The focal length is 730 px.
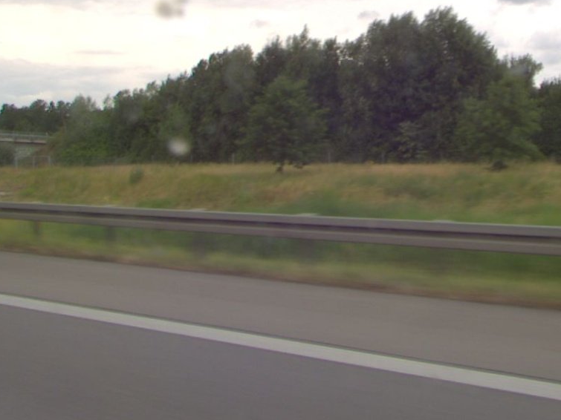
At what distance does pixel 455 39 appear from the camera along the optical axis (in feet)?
225

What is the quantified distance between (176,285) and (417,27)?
6929 cm

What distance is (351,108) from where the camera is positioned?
237 ft

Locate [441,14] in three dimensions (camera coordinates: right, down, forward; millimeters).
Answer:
(16417, -19053, 71786)

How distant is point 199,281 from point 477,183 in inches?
1285

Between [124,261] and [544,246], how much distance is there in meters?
6.15

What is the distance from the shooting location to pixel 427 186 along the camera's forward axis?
38966 mm

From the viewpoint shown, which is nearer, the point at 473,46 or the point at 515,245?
the point at 515,245

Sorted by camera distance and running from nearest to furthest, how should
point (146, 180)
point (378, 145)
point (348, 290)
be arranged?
point (348, 290), point (146, 180), point (378, 145)

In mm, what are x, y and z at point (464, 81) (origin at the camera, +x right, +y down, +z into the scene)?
(17972, -11949, 69137)

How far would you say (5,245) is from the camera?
13.0 meters

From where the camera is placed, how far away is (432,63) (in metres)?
68.6

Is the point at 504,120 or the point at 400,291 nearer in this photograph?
the point at 400,291

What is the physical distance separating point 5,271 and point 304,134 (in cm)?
3912

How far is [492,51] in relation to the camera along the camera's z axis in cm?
7337

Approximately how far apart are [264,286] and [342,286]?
0.95 m

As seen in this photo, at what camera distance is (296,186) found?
41902 mm

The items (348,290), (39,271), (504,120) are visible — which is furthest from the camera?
(504,120)

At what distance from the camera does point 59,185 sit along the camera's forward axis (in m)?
64.1

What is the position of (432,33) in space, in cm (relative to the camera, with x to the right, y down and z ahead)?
(1518, -1682, 7038)

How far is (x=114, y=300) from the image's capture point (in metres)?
7.97

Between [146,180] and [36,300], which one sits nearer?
[36,300]

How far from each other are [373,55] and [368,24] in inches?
246
